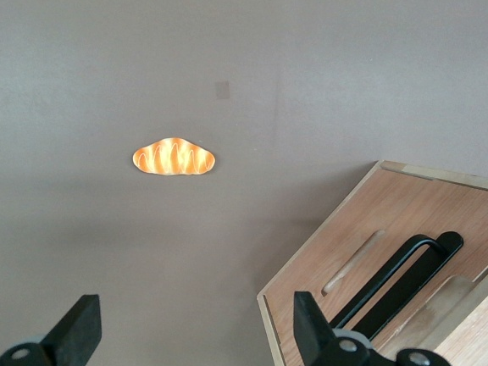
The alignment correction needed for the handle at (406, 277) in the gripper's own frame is 8 inches to the right and 3 inches down.
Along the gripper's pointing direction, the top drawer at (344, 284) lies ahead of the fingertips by 9 inches.
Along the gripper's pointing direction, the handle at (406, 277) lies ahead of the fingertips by 7 inches.
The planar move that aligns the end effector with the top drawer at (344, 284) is 7 inches to the right and 5 inches down.
